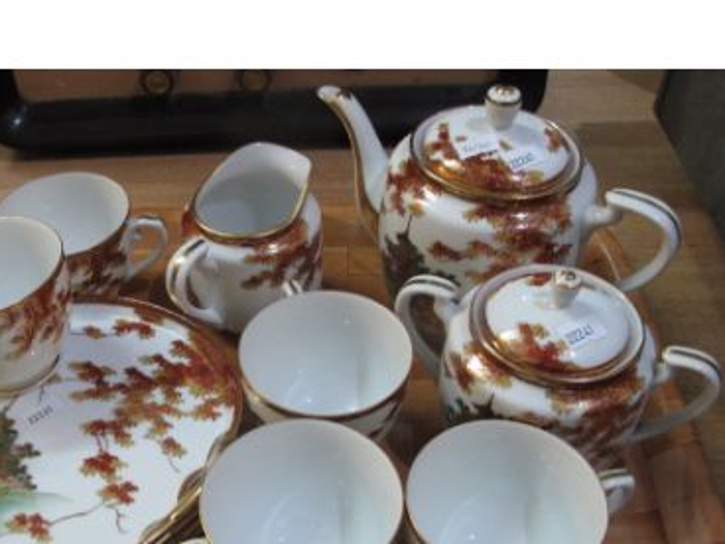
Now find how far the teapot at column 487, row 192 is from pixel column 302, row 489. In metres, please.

0.179m

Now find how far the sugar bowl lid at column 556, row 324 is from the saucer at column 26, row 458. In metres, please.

0.271m

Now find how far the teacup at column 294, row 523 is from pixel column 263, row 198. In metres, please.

0.210m

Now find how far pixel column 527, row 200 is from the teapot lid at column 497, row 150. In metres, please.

0.030m

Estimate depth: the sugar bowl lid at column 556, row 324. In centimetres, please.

65.5cm

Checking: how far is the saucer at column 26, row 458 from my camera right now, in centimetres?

68.7cm

